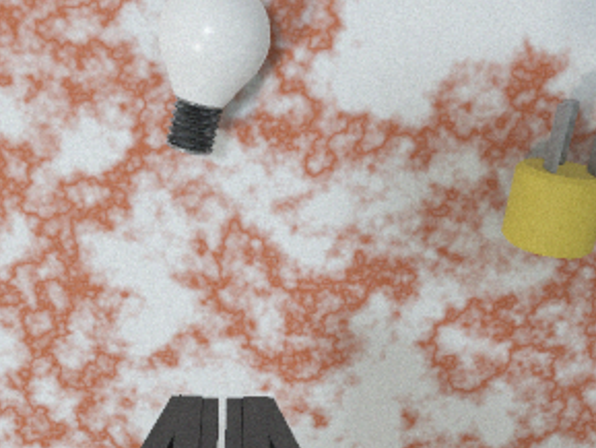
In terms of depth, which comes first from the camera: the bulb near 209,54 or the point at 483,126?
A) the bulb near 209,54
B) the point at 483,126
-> A) the bulb near 209,54
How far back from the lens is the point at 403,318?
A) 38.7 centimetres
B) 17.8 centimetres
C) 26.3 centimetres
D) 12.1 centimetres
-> C) 26.3 centimetres
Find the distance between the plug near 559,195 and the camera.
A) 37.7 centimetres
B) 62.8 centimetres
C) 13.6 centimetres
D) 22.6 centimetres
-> D) 22.6 centimetres
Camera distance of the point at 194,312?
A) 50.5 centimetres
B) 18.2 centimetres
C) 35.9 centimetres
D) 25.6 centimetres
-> D) 25.6 centimetres
